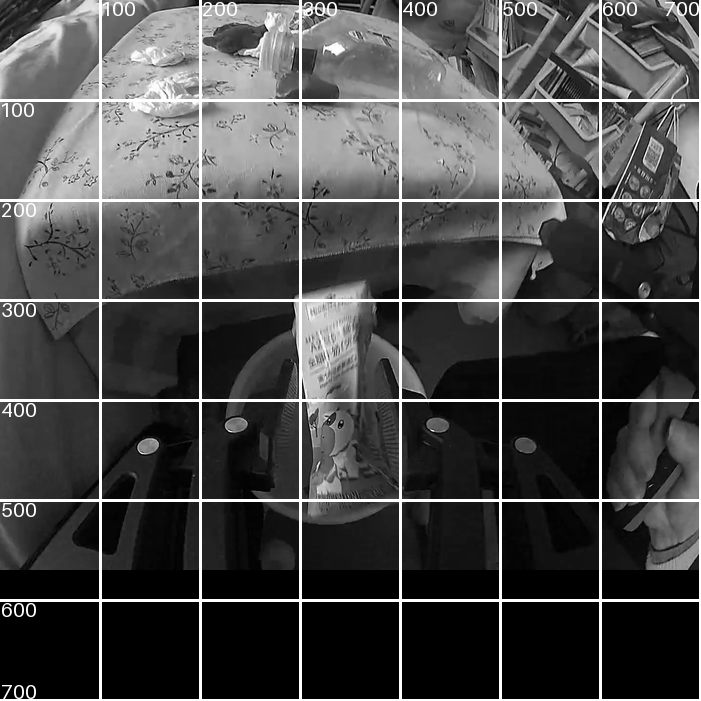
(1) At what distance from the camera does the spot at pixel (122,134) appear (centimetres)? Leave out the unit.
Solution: 14.1
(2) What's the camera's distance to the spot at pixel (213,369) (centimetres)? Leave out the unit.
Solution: 43.3
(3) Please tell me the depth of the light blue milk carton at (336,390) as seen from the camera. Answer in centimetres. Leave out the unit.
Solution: 10.3
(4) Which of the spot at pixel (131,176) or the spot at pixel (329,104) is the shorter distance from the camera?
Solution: spot at pixel (131,176)
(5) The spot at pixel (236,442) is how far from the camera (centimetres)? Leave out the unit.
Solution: 6.8
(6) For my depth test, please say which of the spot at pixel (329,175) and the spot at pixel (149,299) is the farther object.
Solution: spot at pixel (149,299)
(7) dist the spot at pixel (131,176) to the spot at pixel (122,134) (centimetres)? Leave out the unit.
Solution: 5.2
